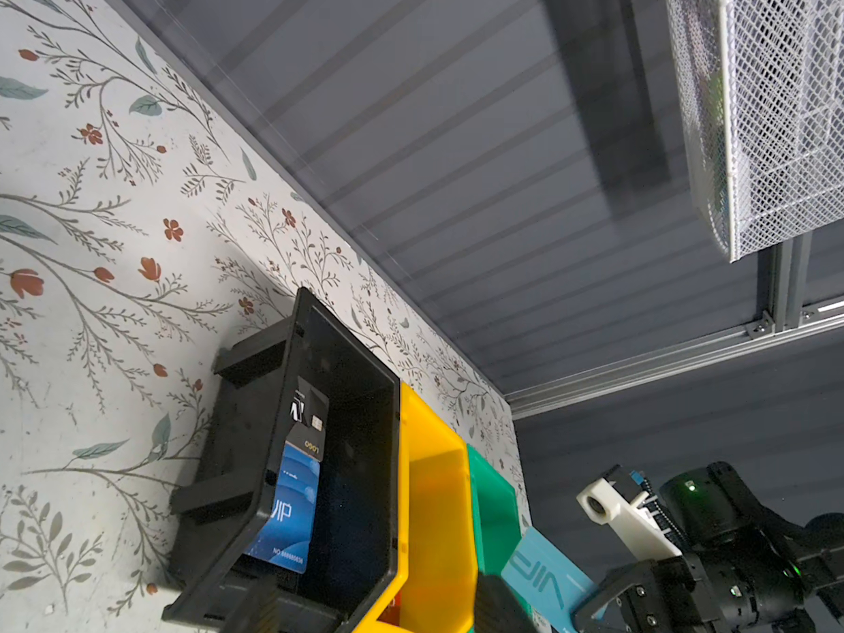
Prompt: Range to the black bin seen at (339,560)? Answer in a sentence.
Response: In camera coordinates, the black bin has a depth of 30.7 centimeters.

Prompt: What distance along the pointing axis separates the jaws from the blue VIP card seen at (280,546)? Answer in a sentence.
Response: Counting only the direction the gripper points, the blue VIP card seen at (280,546) is ahead of the jaw tips by 14.3 centimeters.

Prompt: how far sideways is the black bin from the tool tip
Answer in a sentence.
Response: Lining my fingers up with the black bin takes a sideways move of 2.2 centimeters to the left.

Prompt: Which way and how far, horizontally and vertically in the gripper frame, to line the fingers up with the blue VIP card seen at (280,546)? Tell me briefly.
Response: You'd move 5.8 centimeters to the left and 15.3 centimeters down.

